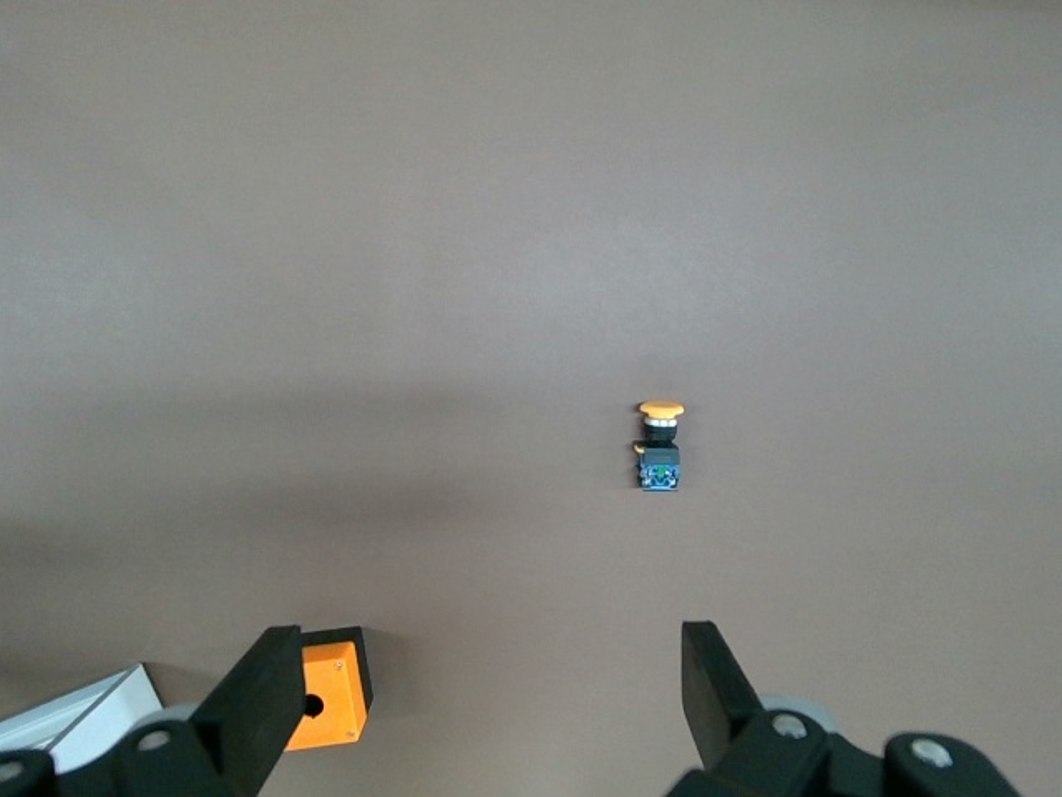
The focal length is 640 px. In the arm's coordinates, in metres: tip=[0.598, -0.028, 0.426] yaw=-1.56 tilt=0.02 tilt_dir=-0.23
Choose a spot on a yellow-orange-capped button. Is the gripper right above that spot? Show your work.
Yellow-orange-capped button: pixel (661, 449)
Going straight down, the gripper lands at: (515, 422)
Error right in the picture ≈ 0.128 m
Error up in the picture ≈ -0.021 m
Picture right, in the arm's axes = (cos(yaw), sin(yaw)) = (cos(-1.56), sin(-1.56)) = (0.011, -1.000)
Picture up, in the arm's axes = (-sin(yaw), cos(yaw)) = (1.000, 0.011)
Move = error right × picture right + error up × picture up = 0.128 × (0.011, -1.000) + (-0.021) × (1.000, 0.011) = (-0.020, -0.128) m
Goal = tip + move = (0.598, -0.028) + (-0.020, -0.128) = (0.578, -0.156) m
Length of the move = √((-0.020)² + (-0.128)²) = 0.130 m
Lined up (within 0.02 m)? 0.130 ≥ 0.02, so no
